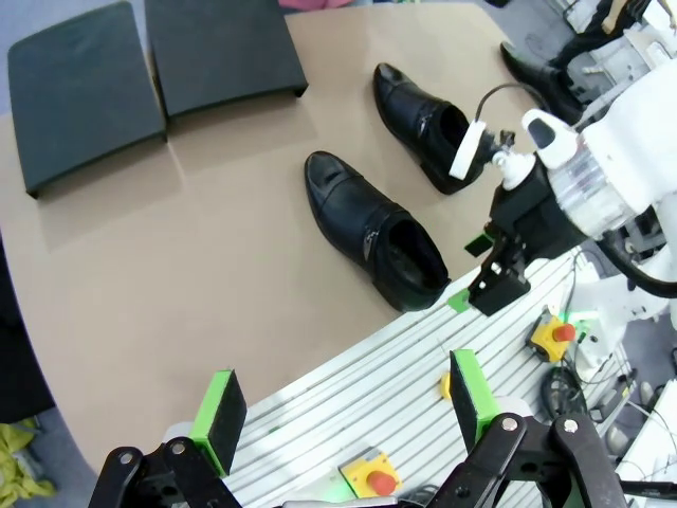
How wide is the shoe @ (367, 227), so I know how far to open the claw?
roughly 96 millimetres

